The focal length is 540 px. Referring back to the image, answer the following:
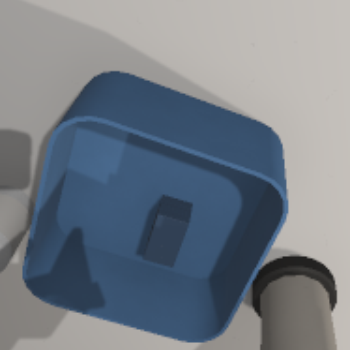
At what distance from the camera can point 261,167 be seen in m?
0.398

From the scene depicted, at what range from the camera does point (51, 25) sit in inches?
17.63

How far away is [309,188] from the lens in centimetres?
49.3

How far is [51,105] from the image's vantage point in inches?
19.08

